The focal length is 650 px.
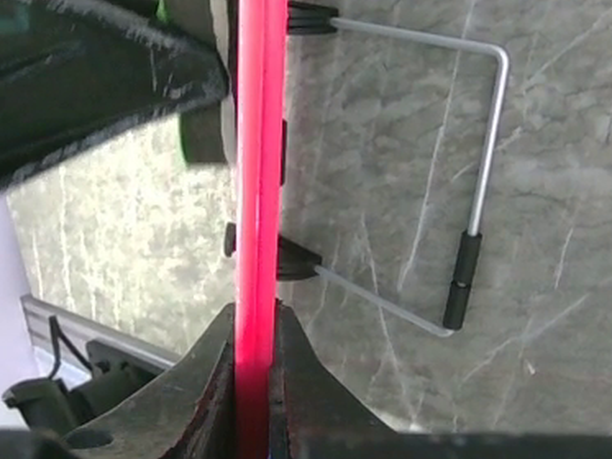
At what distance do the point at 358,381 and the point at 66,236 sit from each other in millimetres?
411

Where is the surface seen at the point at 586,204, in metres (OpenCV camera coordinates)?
(0.121, -0.011, 0.283)

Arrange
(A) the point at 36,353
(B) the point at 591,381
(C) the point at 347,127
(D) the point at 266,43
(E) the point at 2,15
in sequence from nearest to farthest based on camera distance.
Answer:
1. (D) the point at 266,43
2. (E) the point at 2,15
3. (B) the point at 591,381
4. (C) the point at 347,127
5. (A) the point at 36,353

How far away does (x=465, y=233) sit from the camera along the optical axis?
0.328 m

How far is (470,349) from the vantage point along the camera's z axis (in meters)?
0.349

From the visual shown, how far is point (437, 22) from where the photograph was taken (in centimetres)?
30.9

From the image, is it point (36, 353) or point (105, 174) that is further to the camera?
point (36, 353)

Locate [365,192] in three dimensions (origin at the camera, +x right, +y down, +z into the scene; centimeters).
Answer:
(3.3, -2.1, 37.0)

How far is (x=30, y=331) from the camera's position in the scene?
856 millimetres

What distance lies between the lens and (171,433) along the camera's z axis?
0.247ft

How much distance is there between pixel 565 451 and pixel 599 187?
269 mm

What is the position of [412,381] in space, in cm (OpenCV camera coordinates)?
(6.3, 9.0, 38.4)

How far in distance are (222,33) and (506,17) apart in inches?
6.78

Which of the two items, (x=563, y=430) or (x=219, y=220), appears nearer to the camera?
(x=563, y=430)

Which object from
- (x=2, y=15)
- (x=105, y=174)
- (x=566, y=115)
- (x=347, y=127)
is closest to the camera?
(x=2, y=15)

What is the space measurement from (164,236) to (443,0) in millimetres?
322

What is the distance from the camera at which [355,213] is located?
1.247 feet

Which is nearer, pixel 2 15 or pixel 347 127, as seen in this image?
pixel 2 15

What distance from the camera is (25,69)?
152 millimetres

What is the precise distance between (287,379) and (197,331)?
464 millimetres

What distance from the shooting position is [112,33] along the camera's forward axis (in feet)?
0.505

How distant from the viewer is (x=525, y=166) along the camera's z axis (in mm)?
298

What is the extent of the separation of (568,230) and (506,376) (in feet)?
0.292
